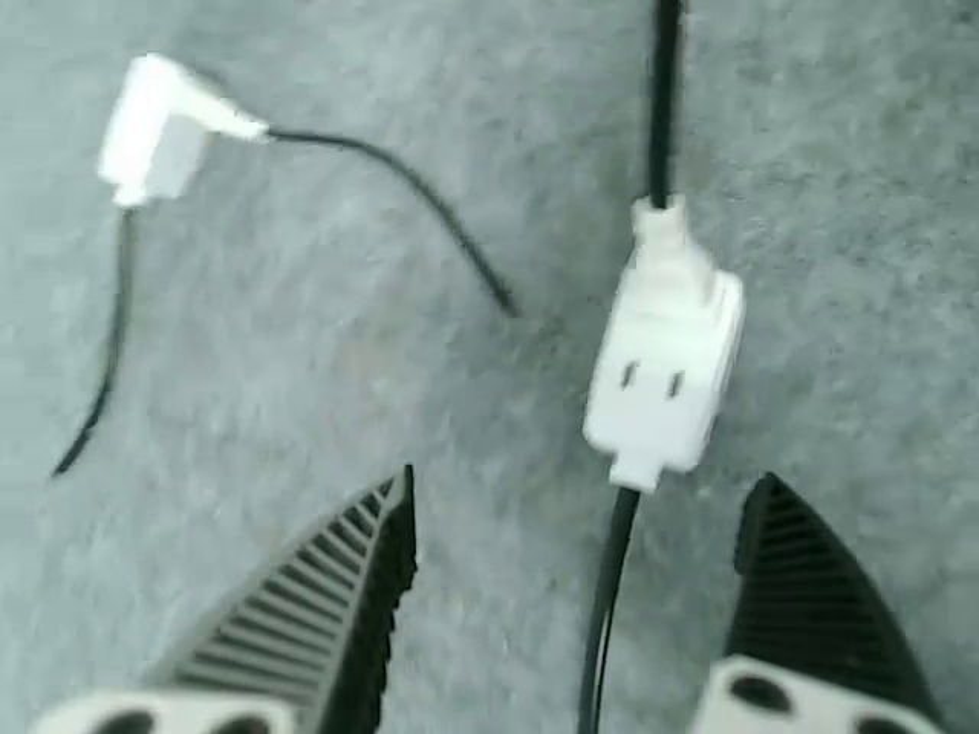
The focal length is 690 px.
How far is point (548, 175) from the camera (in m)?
0.216
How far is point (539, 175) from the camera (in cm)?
21.7
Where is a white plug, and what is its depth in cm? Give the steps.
Pixel: (670, 340)
Opposite edges: (606, 332), (731, 363)
Size in the image = sqrt((731 - 606)**2 + (363 - 332)**2) = 129 px
Physical size ~ 3.2 cm
Distance = focal length * physical size / size in the image = 690 * 3.2 / 129 = 17.1 cm
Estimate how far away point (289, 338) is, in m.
0.257
